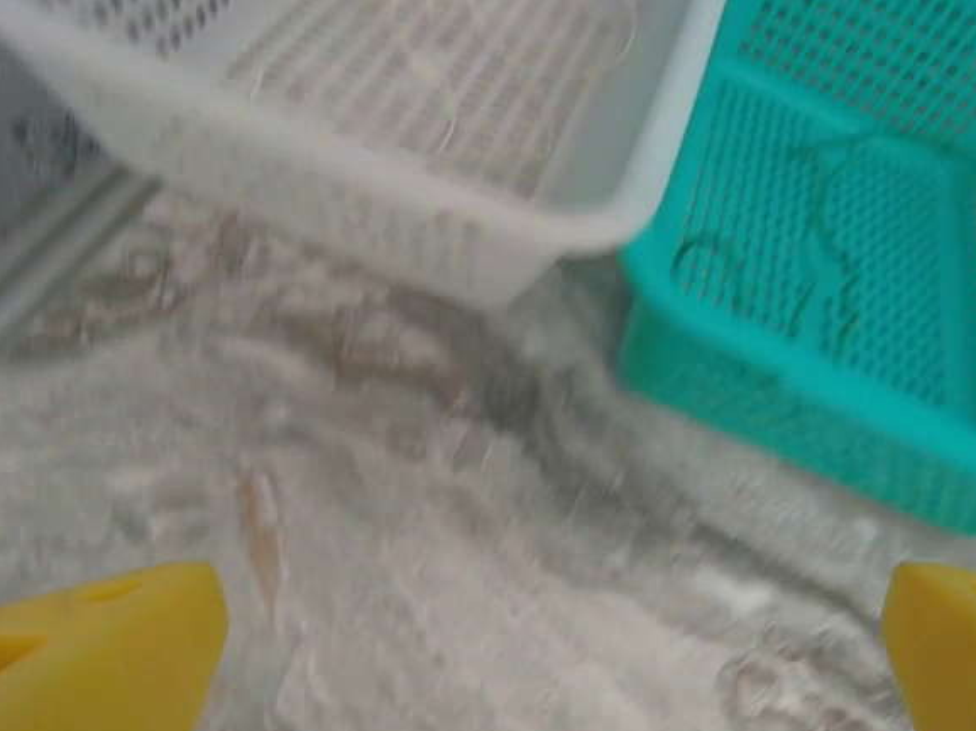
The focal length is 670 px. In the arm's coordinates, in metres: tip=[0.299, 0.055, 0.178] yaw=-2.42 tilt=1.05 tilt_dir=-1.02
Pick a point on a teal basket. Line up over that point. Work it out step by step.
Teal basket: at (789, 410)
Spot straight below the gripper: (419, 704)
Error right in the image ≈ 0.119 m
Error up in the image ≈ 0.096 m
Image right, in the arm's axes = (cos(yaw), sin(yaw)) = (cos(-2.42), sin(-2.42)) = (-0.751, -0.661)
Image up, in the arm's axes = (-sin(yaw), cos(yaw)) = (0.661, -0.751)
Move = error right × image right + error up × image up = 0.119 × (-0.751, -0.661) + 0.096 × (0.661, -0.751) = (-0.026, -0.151) m
Target = tip + move = (0.299, 0.055) + (-0.026, -0.151) = (0.273, -0.096) m
Length of the move = √((-0.026)² + (-0.151)²) = 0.153 m
Lined up before the move (within 0.02 m)? 0.153 ≥ 0.02, so no
